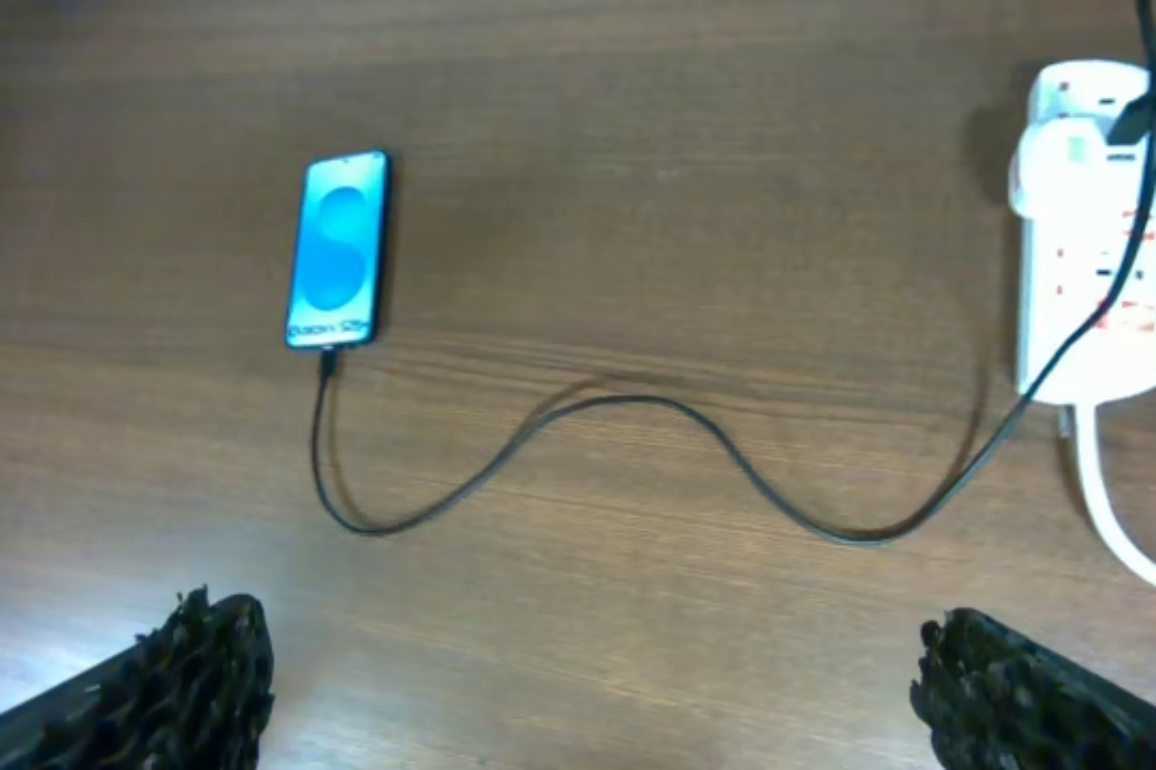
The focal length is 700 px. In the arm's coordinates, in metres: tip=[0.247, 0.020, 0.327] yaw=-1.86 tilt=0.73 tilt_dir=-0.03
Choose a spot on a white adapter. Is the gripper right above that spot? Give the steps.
White adapter: at (1077, 159)
Spot straight below the gripper: (736, 592)
Gap right in the picture ≈ 0.194 m
Gap up in the picture ≈ 0.227 m
Picture right, in the arm's axes = (cos(yaw), sin(yaw)) = (cos(-1.86), sin(-1.86)) = (-0.285, -0.958)
Picture up, in the arm's axes = (-sin(yaw), cos(yaw)) = (0.958, -0.285)
Move = gap right * picture right + gap up * picture up = 0.194 * (-0.285, -0.958) + 0.227 * (0.958, -0.285) = (0.162, -0.251) m
Goal = tip + move = (0.247, 0.020) + (0.162, -0.251) = (0.409, -0.231) m
Length of the move = sqrt(0.162^2 + (-0.251)^2) = 0.299 m
Lined up (within 0.02 m)? 0.299 >= 0.02, so no
